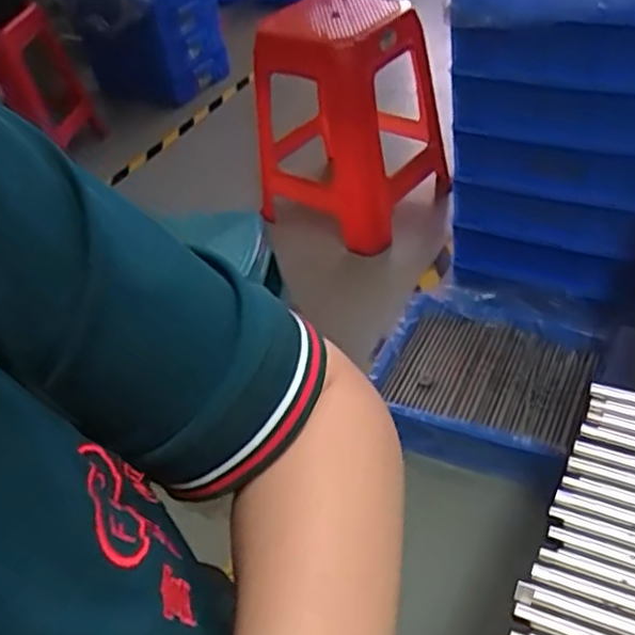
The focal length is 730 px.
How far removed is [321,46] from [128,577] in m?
1.485

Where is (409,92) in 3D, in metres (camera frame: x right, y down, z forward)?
(0.295, -0.719, 2.326)

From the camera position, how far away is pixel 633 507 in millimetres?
313

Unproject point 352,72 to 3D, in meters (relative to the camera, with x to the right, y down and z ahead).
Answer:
(0.079, -0.542, 1.615)

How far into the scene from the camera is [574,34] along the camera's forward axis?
1111mm

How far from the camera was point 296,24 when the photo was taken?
5.646 feet

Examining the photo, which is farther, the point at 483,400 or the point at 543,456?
the point at 483,400

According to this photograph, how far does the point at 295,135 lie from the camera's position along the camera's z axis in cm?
204.5

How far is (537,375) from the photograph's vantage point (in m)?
1.203

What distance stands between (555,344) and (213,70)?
1.796 m

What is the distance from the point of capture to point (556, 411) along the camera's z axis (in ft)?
3.852

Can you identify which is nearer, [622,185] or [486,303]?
[622,185]

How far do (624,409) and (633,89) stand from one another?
91.2cm

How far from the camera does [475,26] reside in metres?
1.168

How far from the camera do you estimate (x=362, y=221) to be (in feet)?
5.839

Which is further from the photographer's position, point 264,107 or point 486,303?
point 264,107

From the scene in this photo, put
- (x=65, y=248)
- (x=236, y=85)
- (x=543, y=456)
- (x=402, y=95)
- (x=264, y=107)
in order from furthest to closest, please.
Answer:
(x=236, y=85) > (x=402, y=95) > (x=264, y=107) > (x=543, y=456) > (x=65, y=248)

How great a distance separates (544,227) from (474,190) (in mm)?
147

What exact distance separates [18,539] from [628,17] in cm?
111.5

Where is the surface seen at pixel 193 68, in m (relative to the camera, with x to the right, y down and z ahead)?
(-0.431, -0.869, 2.581)

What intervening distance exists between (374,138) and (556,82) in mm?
572

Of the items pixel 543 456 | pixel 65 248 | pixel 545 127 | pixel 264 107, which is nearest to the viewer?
pixel 65 248

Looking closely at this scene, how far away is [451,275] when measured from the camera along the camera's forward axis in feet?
4.888
